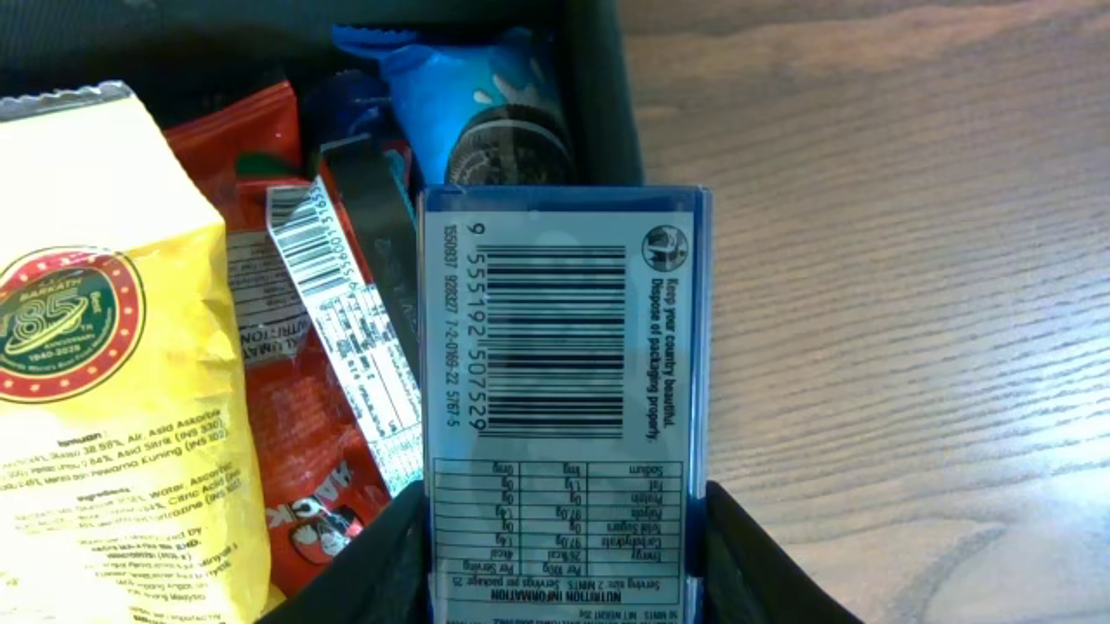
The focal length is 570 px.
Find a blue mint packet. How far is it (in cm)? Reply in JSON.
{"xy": [564, 399], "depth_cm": 7.6}
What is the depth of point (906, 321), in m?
0.200
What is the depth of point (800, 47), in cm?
17.5
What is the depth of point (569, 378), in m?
0.076
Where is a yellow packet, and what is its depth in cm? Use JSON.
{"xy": [113, 347], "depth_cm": 9.7}
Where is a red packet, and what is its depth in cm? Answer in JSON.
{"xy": [233, 139], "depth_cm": 12.6}
